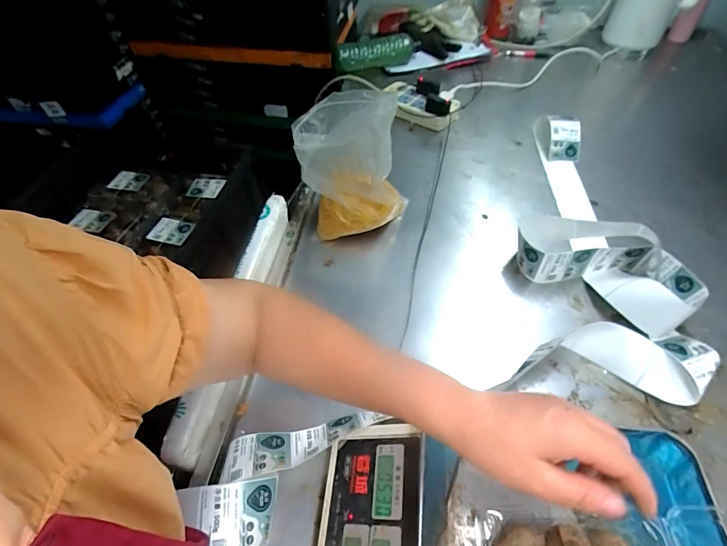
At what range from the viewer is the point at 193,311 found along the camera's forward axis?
253mm

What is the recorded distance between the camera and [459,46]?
105.2 centimetres

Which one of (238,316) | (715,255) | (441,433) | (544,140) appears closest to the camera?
(441,433)

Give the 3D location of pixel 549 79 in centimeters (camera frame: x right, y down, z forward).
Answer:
(49.6, -51.5, 102.1)

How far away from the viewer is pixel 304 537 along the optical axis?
39.2 cm

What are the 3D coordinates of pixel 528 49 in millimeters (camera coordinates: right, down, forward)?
(484, -652, 1118)

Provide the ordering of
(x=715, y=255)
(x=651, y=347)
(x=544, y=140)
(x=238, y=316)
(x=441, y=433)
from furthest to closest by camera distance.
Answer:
(x=544, y=140) > (x=715, y=255) > (x=651, y=347) > (x=238, y=316) > (x=441, y=433)

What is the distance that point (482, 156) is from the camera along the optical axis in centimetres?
79.7

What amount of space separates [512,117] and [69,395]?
1.096m

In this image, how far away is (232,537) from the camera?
36.5 centimetres

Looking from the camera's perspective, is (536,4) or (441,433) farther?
(536,4)

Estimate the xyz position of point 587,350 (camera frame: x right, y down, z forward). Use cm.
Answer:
(29.7, 10.3, 50.6)

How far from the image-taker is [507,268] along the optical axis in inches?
25.00

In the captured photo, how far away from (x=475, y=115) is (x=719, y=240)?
0.537 m

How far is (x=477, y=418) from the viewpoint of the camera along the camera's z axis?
25.4 cm

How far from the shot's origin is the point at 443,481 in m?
0.330

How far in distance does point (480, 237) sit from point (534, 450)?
47.4 centimetres

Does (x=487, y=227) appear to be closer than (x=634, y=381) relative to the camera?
No

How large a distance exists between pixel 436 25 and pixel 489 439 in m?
1.219

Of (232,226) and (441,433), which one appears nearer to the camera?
(441,433)

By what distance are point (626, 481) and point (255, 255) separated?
1.479 ft

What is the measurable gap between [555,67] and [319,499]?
114.2 centimetres

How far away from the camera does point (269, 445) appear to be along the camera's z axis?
0.423 metres
